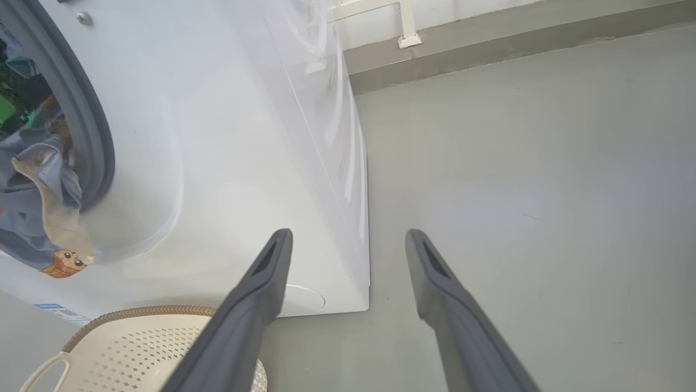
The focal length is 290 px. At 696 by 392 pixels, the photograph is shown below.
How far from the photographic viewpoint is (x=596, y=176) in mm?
499

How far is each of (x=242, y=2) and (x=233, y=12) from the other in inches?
0.48

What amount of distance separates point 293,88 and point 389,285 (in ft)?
1.134

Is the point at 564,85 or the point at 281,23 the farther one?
the point at 564,85

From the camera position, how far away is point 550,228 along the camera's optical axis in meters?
0.458

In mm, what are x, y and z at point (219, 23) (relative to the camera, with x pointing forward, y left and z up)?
(145, 68, 91)

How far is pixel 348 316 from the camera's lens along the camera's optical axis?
0.434m

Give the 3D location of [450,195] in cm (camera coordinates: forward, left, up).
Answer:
(55.7, -19.9, 0.1)

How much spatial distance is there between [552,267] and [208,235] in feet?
1.506

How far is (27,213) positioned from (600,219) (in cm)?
72.5

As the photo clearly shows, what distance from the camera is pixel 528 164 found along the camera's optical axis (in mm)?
558

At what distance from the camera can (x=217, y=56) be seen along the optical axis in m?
0.157

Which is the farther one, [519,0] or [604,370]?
[519,0]

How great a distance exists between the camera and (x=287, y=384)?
0.388 metres

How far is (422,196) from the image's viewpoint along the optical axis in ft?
1.882

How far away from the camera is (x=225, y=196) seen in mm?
237

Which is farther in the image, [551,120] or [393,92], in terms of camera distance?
[393,92]
